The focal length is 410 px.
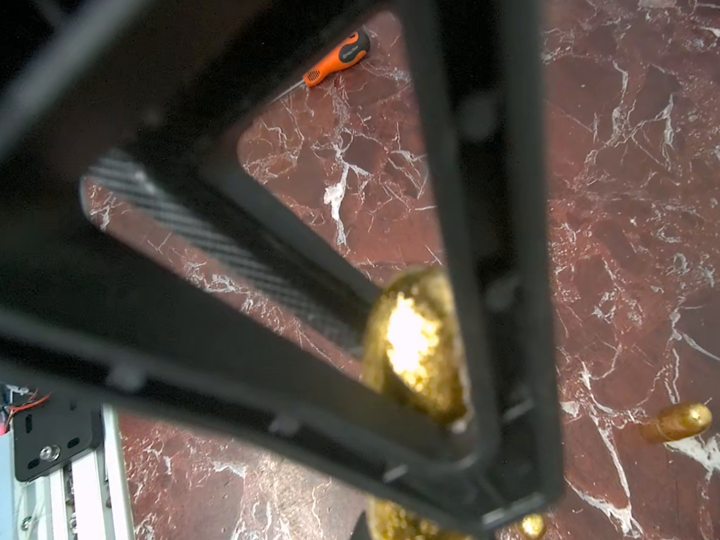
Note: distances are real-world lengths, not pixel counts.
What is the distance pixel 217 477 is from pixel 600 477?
291 mm

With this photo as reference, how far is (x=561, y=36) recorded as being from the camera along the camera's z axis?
0.430m

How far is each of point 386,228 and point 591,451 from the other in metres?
0.244

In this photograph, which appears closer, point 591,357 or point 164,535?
point 591,357

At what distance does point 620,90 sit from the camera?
1.250 ft

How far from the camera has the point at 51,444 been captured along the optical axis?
380mm

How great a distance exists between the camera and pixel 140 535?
1.102 ft

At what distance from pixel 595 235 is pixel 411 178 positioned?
178mm

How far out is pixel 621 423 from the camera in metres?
0.266

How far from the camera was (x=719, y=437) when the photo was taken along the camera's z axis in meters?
0.244

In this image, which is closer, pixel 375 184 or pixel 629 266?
pixel 629 266

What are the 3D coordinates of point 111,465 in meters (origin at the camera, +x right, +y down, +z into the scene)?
(-0.204, 0.154, 0.367)

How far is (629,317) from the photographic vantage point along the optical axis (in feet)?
0.963

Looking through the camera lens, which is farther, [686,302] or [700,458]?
[686,302]

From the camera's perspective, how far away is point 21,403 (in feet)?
1.331

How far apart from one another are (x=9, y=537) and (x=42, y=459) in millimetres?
57

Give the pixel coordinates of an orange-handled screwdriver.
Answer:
[342,58]

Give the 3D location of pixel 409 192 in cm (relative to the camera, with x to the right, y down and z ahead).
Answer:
(5.1, -6.9, 40.0)
